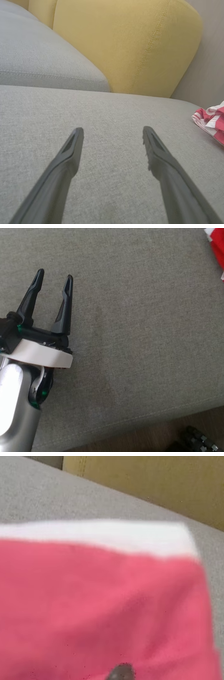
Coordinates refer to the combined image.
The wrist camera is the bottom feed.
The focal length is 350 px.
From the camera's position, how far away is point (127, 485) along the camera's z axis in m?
0.451

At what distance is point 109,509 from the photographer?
0.321 m

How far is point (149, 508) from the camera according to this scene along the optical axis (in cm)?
34.8

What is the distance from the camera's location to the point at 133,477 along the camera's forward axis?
0.444 meters

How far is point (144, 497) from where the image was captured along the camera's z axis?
0.459 meters

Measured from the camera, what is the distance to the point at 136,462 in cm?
43.2
